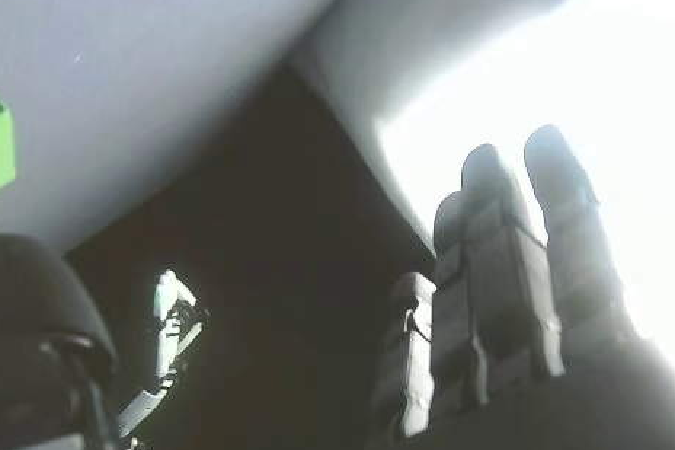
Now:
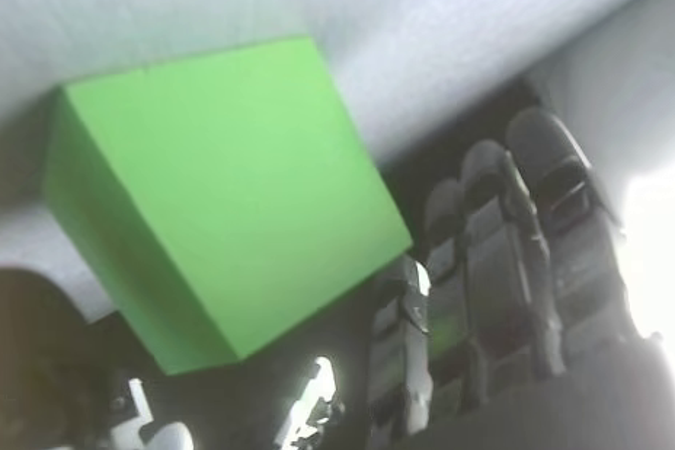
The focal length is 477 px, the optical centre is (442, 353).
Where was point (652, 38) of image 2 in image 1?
[359, 21]
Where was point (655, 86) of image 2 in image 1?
[371, 51]
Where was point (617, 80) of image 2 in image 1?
[350, 51]
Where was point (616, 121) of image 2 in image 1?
[358, 79]
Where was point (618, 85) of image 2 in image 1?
[351, 54]
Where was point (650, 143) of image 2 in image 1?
[381, 89]
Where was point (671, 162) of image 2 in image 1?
[396, 98]
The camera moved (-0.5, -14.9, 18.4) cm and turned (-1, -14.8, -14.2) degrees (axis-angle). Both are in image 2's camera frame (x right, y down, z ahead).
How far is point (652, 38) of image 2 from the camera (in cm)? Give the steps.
Match in image 1: (359, 21)
Lens distortion: small
Without the rotation = (359, 21) rotated by (1, 14.8, 14.2) degrees = (569, 10)
Disparity in x = 569 - 652 = -83 px
Pixels from centre = 569 - 442 = 127 px
Depth = (focal length × move right - pixels from centre × move ahead) / disparity = (477 × (-0.5) - 127 × 18.4) / (-83) = (-238.5 - 2336.8) / (-83) = -2575.3 / (-83) = 31.0 cm
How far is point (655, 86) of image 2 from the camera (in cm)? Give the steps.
Match in image 1: (371, 51)
Lens distortion: small
Without the rotation = (371, 51) rotated by (1, 14.8, 14.2) degrees = (573, 41)
Disparity in x = 573 - 655 = -82 px
Pixels from centre = 573 - 442 = 131 px
Depth = (focal length × move right - pixels from centre × move ahead) / disparity = (477 × (-0.5) - 131 × 18.4) / (-82) = (-238.5 - 2410.4) / (-82) = -2648.9 / (-82) = 32.3 cm
